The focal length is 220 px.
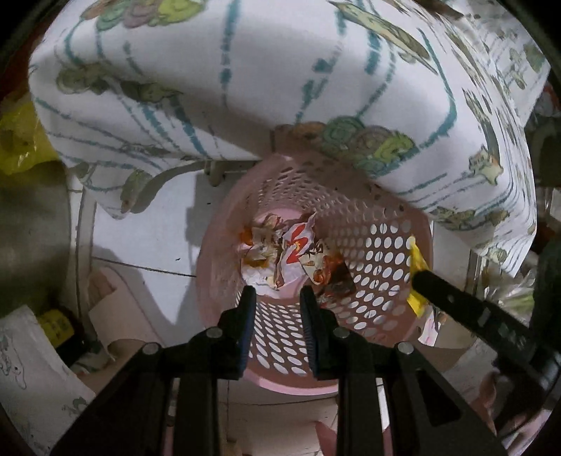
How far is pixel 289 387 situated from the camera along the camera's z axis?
0.162 meters

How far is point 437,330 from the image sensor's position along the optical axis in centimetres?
51.7

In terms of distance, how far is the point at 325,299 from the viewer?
0.331 meters

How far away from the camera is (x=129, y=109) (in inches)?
3.44

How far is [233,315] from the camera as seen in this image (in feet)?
0.301

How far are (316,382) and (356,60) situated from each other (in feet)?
0.794

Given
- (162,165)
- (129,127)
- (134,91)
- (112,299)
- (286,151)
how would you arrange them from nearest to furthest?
(134,91) < (129,127) < (286,151) < (162,165) < (112,299)

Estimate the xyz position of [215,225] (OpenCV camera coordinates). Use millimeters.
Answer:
(-44, -8, 145)

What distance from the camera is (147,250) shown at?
1.060ft

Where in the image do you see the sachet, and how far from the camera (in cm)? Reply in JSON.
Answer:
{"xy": [417, 263], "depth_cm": 14.4}

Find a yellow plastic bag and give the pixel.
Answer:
(17, 140)

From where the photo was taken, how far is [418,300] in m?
0.136

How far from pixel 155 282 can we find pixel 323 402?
0.489 meters

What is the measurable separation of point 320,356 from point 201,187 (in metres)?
0.336

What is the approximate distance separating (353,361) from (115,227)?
40.4 centimetres

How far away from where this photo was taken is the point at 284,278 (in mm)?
373

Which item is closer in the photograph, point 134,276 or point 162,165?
point 162,165

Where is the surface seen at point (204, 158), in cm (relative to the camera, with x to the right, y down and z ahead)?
(-6.9, -7.3, 18.4)

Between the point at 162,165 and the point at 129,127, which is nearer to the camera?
the point at 129,127

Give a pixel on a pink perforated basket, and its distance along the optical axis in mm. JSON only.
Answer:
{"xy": [378, 252], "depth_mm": 279}
